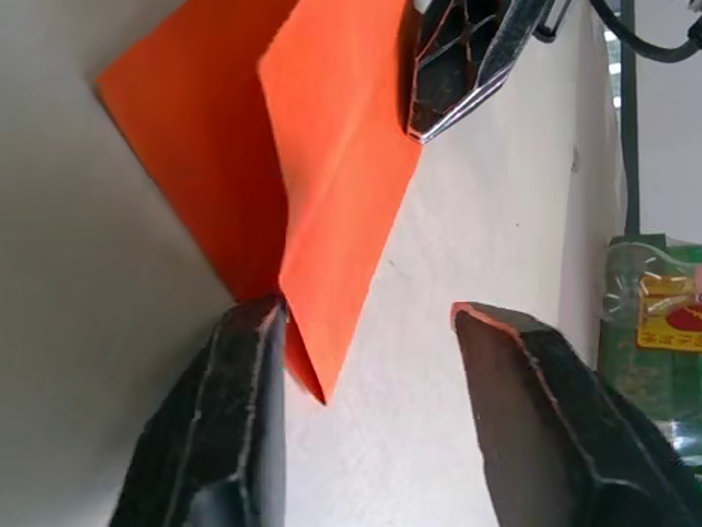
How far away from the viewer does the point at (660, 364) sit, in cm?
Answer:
It's roughly 45.1 cm from the lens.
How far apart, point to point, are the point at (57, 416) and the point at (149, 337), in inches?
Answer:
Looks like 0.7 in.
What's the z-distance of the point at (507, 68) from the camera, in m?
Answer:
About 0.150 m from the camera.
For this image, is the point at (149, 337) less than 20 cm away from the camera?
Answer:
yes
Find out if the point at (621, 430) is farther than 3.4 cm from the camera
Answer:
yes
